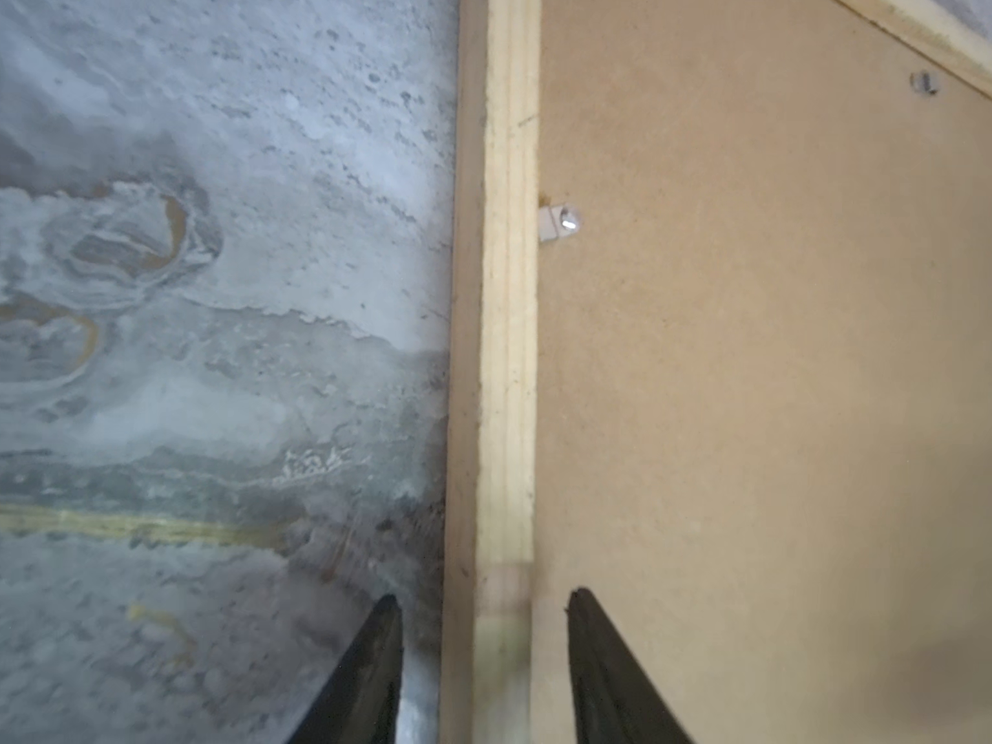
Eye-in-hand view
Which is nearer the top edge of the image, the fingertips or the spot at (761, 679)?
The fingertips are nearer the top of the image than the spot at (761, 679).
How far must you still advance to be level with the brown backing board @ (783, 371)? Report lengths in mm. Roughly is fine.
71 mm along the approach axis.
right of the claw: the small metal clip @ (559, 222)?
Yep
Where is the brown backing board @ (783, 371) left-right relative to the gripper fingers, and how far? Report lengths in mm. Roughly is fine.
My estimate is 105 mm right.
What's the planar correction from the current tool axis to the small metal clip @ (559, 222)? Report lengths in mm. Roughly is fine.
Move 21 mm right and 67 mm up.
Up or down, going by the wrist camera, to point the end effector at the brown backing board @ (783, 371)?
Up, toward the brown backing board @ (783, 371).
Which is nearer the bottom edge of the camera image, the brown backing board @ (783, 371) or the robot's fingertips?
The robot's fingertips are nearer the bottom of the camera image than the brown backing board @ (783, 371).
